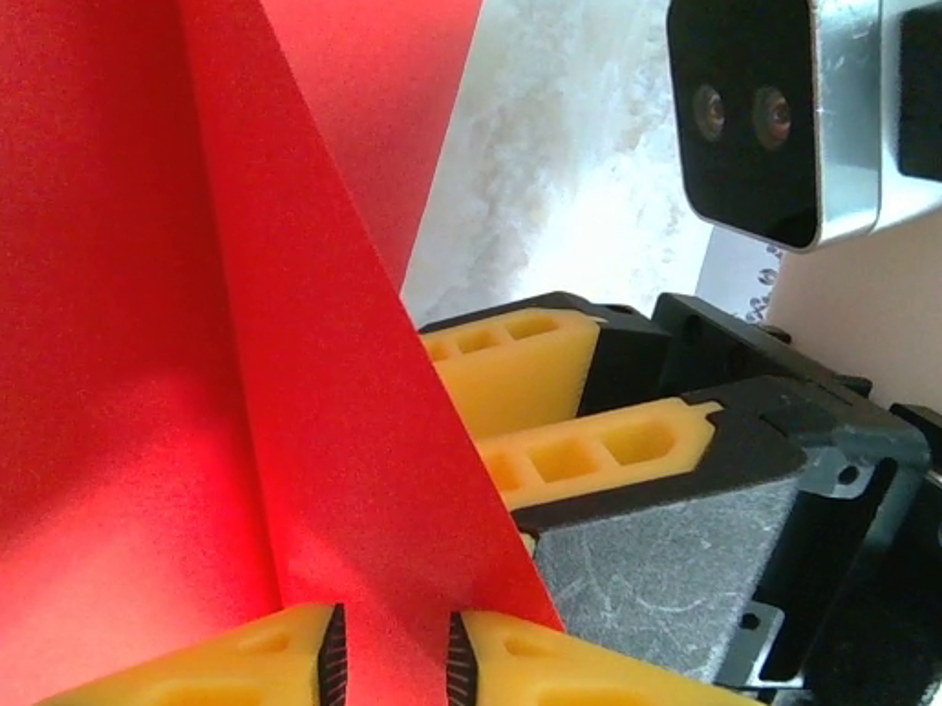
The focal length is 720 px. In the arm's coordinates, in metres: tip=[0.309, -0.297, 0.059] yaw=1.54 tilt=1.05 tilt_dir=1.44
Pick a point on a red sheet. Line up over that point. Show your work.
Red sheet: pixel (53, 520)
Where the gripper would land: (164, 527)
Gap right in the picture ≈ -0.015 m
Gap up in the picture ≈ 0.013 m
Picture right, in the arm's axes = (cos(yaw), sin(yaw)) = (cos(1.54), sin(1.54)) = (0.031, 1.000)
Picture up, in the arm's axes = (-sin(yaw), cos(yaw)) = (-1.000, 0.031)
Move = gap right * picture right + gap up * picture up = -0.015 * (0.031, 1.000) + 0.013 * (-1.000, 0.031) = (-0.013, -0.015) m
Target = tip + move = (0.309, -0.297) + (-0.013, -0.015) = (0.296, -0.312) m
Length of the move = sqrt((-0.013)^2 + (-0.015)^2) = 0.01985 m
Lined up already (within 0.02 m)? 0.01985 < 0.02, so yes
